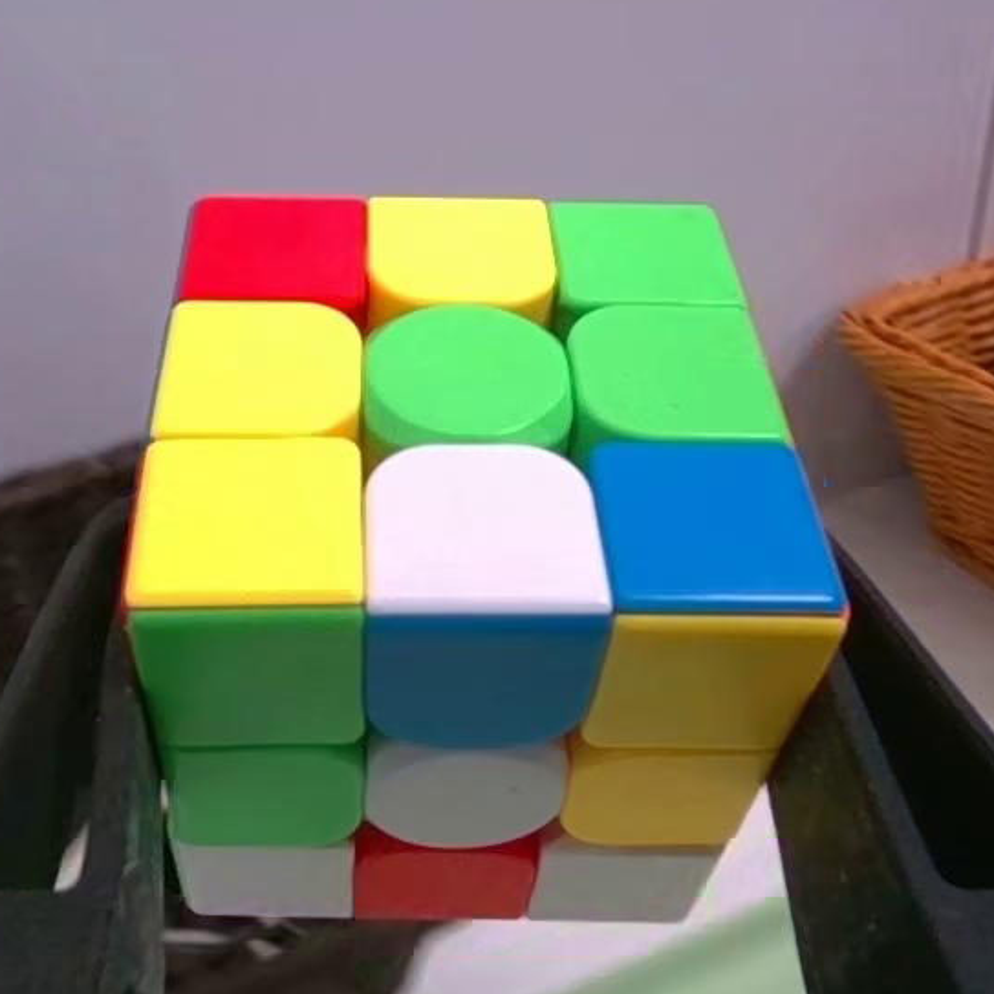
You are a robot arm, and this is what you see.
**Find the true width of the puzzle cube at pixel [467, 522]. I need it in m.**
0.055 meters.

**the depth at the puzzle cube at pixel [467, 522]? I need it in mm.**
94 millimeters.

